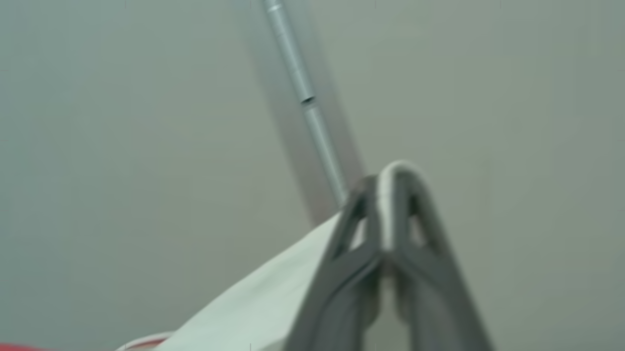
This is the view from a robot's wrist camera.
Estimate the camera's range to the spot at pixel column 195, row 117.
I'd say 56.6 centimeters.

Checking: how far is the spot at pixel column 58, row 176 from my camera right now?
Close to 63.0 centimeters.

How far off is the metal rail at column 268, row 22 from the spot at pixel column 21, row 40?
I get 32.0 centimeters.

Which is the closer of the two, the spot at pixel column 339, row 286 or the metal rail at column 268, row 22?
The spot at pixel column 339, row 286 is closer.

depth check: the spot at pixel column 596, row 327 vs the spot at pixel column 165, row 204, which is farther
The spot at pixel column 165, row 204 is the more distant one.

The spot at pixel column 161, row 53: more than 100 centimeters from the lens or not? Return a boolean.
false

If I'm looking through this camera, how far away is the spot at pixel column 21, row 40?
Maybe 60.1 centimeters.

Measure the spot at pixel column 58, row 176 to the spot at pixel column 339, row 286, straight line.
I'd say 64.5 centimeters.

